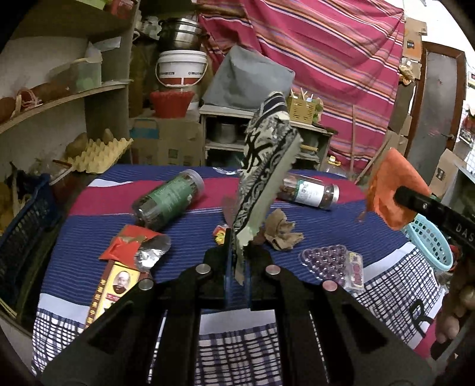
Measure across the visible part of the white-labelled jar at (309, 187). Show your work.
Actual size ≈ 5.8 cm
Opposite edges: (305, 206), (312, 178)
Size in the image = √((312 - 305)² + (206 - 178)²) = 29 px
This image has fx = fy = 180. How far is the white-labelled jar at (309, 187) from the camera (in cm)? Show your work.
Distance from the camera = focal length × actual size / size in the image = 180 × 5.8 / 29 = 36.0 cm
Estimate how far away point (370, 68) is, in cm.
102.2
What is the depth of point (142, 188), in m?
0.330
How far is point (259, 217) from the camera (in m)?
0.088
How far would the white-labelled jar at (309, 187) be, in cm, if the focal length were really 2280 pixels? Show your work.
Distance from the camera = focal length × actual size / size in the image = 2280 × 5.8 / 29 = 456.0 cm
